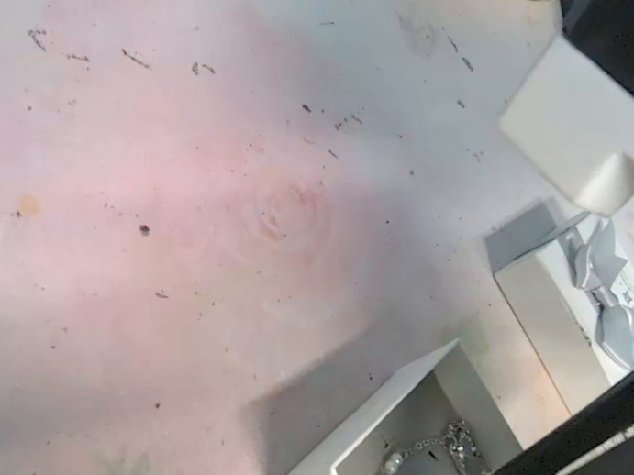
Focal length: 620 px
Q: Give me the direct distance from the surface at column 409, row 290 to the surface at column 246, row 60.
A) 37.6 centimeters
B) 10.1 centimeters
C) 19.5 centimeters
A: B) 10.1 centimeters
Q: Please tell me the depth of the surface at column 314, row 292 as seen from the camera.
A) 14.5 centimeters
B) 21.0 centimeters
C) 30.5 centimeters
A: B) 21.0 centimeters
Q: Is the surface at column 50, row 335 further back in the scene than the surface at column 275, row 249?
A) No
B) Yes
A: A) No
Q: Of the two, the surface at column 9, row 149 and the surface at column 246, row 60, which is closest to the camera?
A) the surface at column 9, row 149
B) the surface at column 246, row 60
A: A) the surface at column 9, row 149
